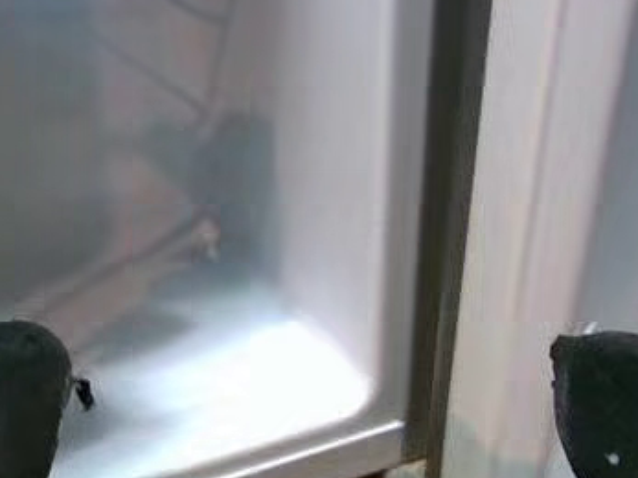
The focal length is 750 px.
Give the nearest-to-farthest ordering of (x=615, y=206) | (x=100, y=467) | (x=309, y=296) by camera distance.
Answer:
(x=615, y=206), (x=100, y=467), (x=309, y=296)

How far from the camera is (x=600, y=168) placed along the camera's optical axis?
171 millimetres

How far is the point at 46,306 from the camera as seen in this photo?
0.386 meters

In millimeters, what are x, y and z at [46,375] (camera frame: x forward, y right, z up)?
(86, -33, -17)

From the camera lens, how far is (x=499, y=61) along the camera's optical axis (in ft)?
0.709

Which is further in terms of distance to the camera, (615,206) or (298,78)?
(298,78)

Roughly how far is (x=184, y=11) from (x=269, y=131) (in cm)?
7.9

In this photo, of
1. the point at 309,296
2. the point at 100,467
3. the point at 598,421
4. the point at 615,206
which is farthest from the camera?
the point at 309,296

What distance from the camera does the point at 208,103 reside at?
0.421 meters

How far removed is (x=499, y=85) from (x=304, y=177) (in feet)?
0.535

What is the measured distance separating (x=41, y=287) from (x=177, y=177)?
101 millimetres

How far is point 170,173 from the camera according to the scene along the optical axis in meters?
0.431

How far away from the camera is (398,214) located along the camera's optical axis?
0.300 metres

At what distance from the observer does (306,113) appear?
1.164 ft

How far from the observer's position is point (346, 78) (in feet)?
1.029

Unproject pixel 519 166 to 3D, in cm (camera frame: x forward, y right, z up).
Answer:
(21.6, 5.6, 2.0)

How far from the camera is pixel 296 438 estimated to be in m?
0.307

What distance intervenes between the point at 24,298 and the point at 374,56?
0.762 feet

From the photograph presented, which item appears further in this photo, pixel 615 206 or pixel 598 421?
pixel 615 206

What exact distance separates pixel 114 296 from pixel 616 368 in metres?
0.342

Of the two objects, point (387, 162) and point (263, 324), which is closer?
point (387, 162)

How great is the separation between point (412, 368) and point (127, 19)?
232mm

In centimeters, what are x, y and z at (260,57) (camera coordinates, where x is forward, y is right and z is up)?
(38.1, -3.1, 9.2)
